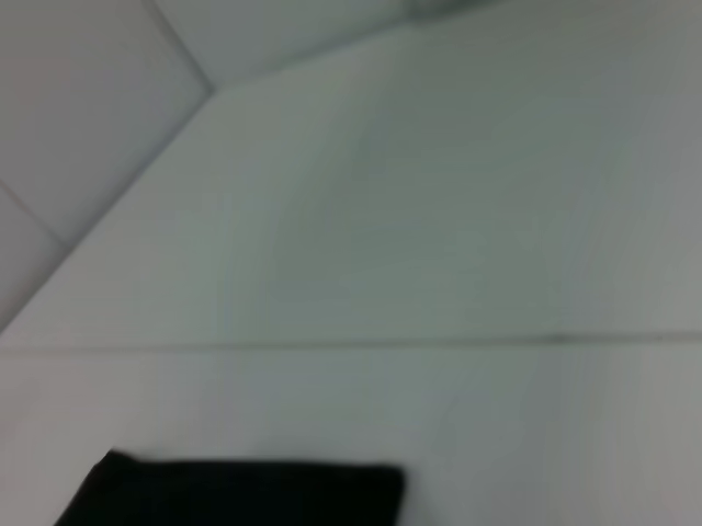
I need the actual distance from the spot at (478, 236) to the shirt at (242, 496), not the on-screen one.
A: 13.9 in B: 20.0 in C: 9.6 in
Answer: C
Roughly how far is the spot at (640, 351) from the spot at (544, 195) in the actual scene?
A: 4.5 in B: 9.5 in C: 3.1 in D: 6.6 in
Answer: D
How long would a straight line from the spot at (683, 375) to the spot at (368, 130) be?
A: 18.0 in B: 34.5 in C: 66.0 in D: 126.4 in
Answer: A
Distance of the spot at (71, 100) from the lens?
A: 6.8 in B: 37.2 in C: 21.1 in D: 12.0 in
Answer: B
How far away from the viewer does the shirt at (242, 496) sit?
A: 16.2 in B: 9.6 in C: 27.2 in
Answer: A
